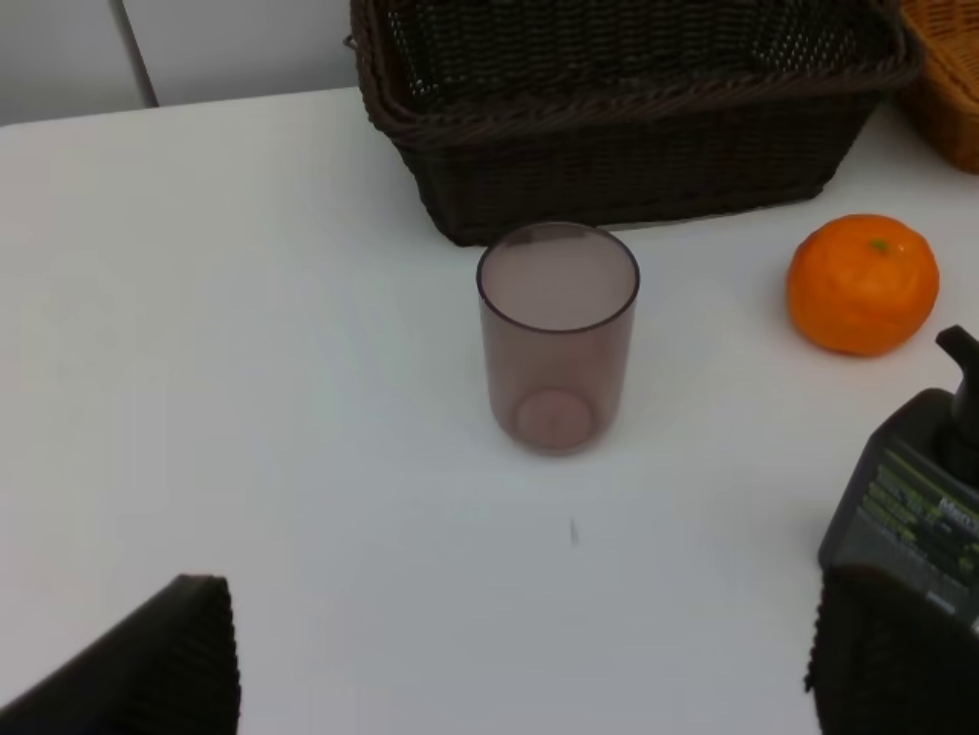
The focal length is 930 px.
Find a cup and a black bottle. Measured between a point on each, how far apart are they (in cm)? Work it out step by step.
Cup: pixel (559, 336), depth ≈ 37.6 cm
Black bottle: pixel (918, 506), depth ≈ 33.8 cm
Difference across the image ≈ 14.1 cm
Depth difference = 37.6 − 33.8 = 3.8 cm
Distance = √(difference across the image² + depth difference²) = √(14.1² + 3.8²) = 14.6 cm
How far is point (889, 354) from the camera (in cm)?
49.3
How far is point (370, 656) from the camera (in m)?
0.395
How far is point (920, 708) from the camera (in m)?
0.095
